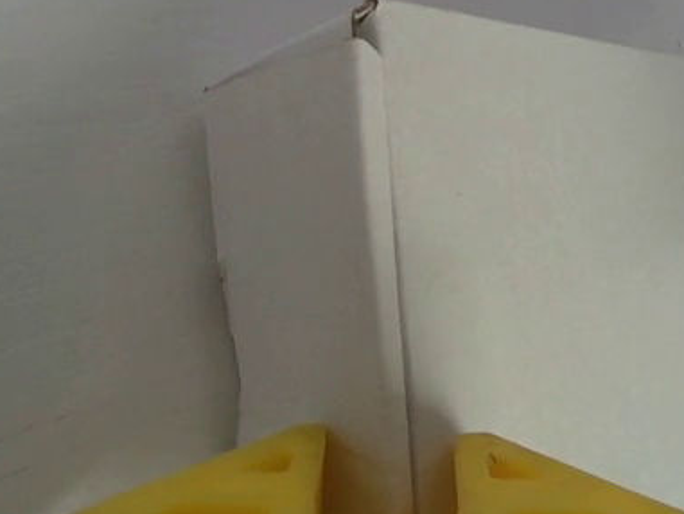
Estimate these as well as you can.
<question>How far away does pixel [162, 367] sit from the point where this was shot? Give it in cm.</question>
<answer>Approx. 11.3 cm</answer>
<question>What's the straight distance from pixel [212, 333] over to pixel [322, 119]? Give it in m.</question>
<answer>Approx. 0.046 m</answer>
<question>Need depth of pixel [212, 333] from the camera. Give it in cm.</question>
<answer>Approx. 11.9 cm</answer>
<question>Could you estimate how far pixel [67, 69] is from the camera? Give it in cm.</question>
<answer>Approx. 10.5 cm</answer>
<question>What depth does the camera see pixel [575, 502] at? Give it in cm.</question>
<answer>Approx. 7.1 cm</answer>
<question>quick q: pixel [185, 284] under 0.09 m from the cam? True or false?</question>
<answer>False</answer>
